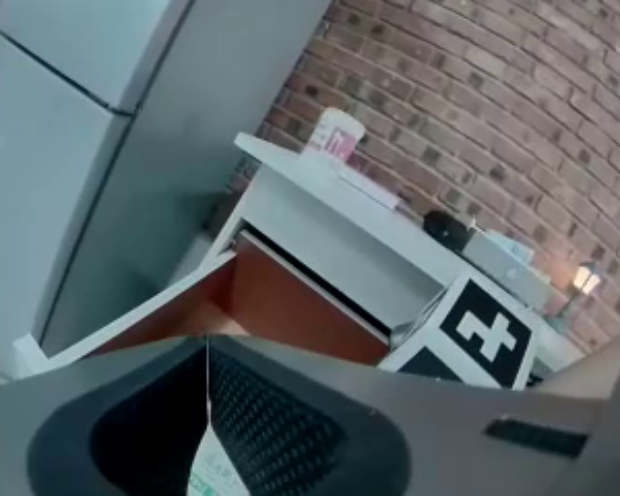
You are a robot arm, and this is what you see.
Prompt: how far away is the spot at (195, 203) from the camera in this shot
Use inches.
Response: about 29.0 inches

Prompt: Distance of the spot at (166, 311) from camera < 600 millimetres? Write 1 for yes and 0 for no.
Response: 1

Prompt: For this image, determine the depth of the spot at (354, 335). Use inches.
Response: about 15.4 inches

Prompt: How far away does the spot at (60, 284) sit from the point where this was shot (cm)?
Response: about 42.5 centimetres

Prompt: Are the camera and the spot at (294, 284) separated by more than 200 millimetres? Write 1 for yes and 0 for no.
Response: 1

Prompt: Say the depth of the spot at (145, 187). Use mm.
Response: about 489 millimetres

